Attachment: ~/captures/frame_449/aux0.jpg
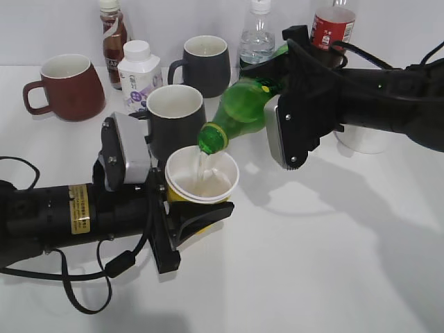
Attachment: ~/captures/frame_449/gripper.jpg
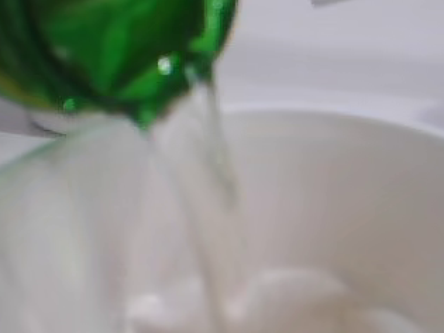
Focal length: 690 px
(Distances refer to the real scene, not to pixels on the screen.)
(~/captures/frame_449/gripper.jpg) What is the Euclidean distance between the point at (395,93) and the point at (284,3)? 17.2 cm
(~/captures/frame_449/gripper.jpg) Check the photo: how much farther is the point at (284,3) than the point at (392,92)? 14.3 cm
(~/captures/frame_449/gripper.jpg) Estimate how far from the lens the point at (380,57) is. 41.8 cm
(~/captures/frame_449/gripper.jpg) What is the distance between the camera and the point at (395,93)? 37.2 cm
